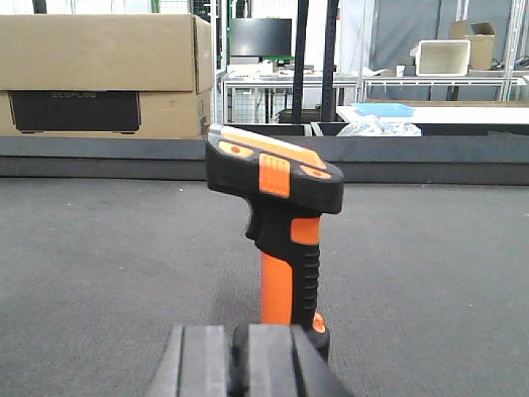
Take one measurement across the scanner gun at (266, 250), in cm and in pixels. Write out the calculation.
Physical span ≈ 14.2 cm
Edge pixels: (260, 318), (277, 139)
Apparent span = sqrt((277 - 260)^2 + (318 - 139)^2) = 180 px
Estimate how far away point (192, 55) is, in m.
0.917
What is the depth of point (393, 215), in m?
0.744
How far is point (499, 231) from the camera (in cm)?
67.7
